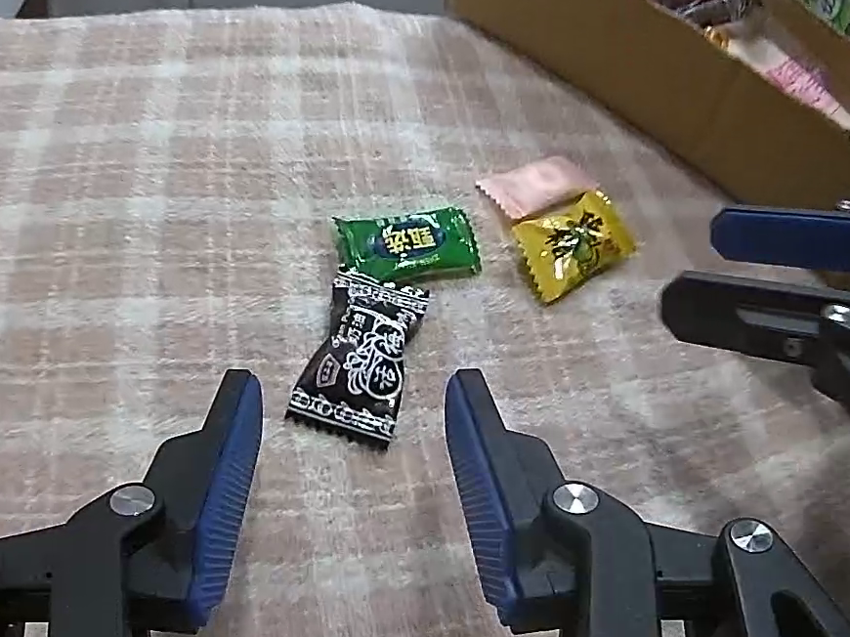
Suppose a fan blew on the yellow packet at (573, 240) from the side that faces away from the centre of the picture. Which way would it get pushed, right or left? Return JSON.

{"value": "left"}

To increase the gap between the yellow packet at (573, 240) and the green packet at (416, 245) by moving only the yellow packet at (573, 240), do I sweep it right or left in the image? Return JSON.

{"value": "right"}

